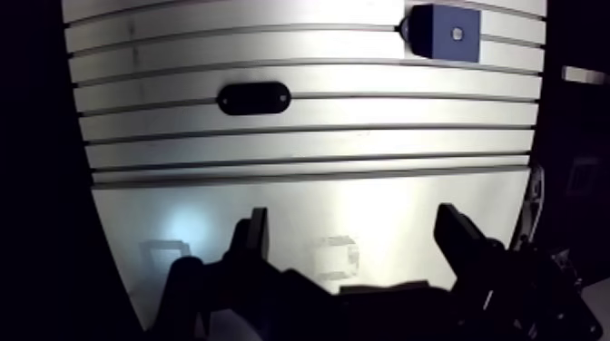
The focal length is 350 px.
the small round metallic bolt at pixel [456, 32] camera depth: 39.3 cm
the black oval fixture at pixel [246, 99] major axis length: 10.6 cm
